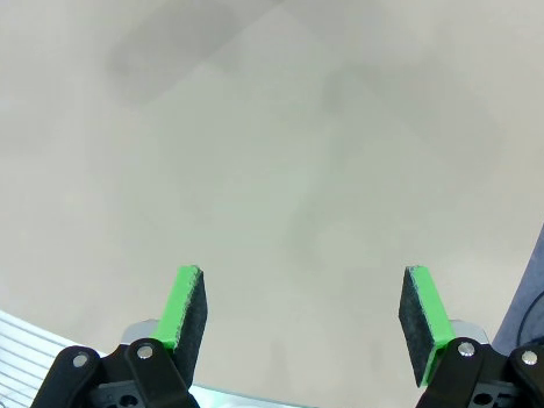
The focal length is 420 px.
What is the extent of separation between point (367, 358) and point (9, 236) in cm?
35.1

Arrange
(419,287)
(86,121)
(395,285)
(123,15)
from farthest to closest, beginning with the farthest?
(395,285) → (86,121) → (123,15) → (419,287)

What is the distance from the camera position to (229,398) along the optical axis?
1.717 ft

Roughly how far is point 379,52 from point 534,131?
149 millimetres

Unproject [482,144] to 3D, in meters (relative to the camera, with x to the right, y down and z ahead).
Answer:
(0.168, -0.046, 0.303)

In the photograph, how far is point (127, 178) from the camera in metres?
0.322

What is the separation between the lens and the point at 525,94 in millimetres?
290

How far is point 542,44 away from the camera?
0.911 feet

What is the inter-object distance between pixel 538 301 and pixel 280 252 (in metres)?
1.308

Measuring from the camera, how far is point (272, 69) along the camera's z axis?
11.64 inches

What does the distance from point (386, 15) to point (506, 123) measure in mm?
131

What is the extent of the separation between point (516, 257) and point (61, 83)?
1.370 feet

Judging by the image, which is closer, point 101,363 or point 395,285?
point 101,363

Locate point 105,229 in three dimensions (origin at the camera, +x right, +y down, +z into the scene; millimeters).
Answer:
(-141, 22, 335)

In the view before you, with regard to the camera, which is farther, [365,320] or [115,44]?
[365,320]

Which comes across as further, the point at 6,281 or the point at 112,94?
the point at 6,281

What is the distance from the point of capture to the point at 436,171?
31.1cm

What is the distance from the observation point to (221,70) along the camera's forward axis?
0.297 metres

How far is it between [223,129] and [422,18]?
173 mm

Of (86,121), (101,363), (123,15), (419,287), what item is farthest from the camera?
(86,121)

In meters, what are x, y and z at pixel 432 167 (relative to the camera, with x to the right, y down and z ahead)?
(0.125, -0.028, 0.310)

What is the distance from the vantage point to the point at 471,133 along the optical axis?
0.988ft

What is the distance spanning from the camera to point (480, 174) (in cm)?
31.0
